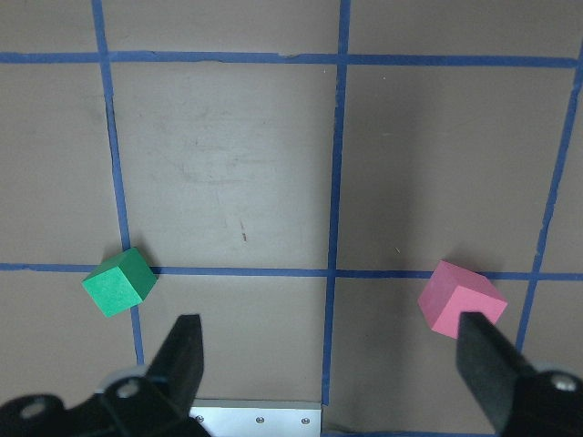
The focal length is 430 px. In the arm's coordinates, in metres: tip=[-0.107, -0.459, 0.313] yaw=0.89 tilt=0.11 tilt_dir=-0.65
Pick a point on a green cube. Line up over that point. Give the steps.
Green cube: pixel (120, 284)
Where the gripper would land: (314, 161)
Offset right in the picture: about -0.207 m
Offset up in the picture: about -0.118 m
Picture right, in the arm's axes = (cos(yaw), sin(yaw)) = (cos(0.89), sin(0.89)) = (0.629, 0.777)
Picture up, in the arm's axes = (-sin(yaw), cos(yaw)) = (-0.777, 0.629)
Move = offset right * picture right + offset up * picture up = -0.207 * (0.629, 0.777) + (-0.118) * (-0.777, 0.629) = (-0.039, -0.235) m
Target = tip + move = (-0.107, -0.459) + (-0.039, -0.235) = (-0.146, -0.694) m
Length of the move = sqrt((-0.039)^2 + (-0.235)^2) = 0.238 m
Lined up before moving (within 0.02 m)? 0.238 >= 0.02, so no
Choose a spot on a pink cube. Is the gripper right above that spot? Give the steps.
Pink cube: pixel (456, 290)
Where the gripper would land: (314, 161)
Offset right in the picture: about 0.146 m
Offset up in the picture: about -0.128 m
Picture right, in the arm's axes = (cos(yaw), sin(yaw)) = (cos(0.89), sin(0.89)) = (0.629, 0.777)
Picture up, in the arm's axes = (-sin(yaw), cos(yaw)) = (-0.777, 0.629)
Move = offset right * picture right + offset up * picture up = 0.146 * (0.629, 0.777) + (-0.128) * (-0.777, 0.629) = (0.191, 0.033) m
Target = tip + move = (-0.107, -0.459) + (0.191, 0.033) = (0.084, -0.426) m
Length of the move = sqrt(0.191^2 + 0.033^2) = 0.194 m
Lined up (within 0.02 m)? 0.194 >= 0.02, so no
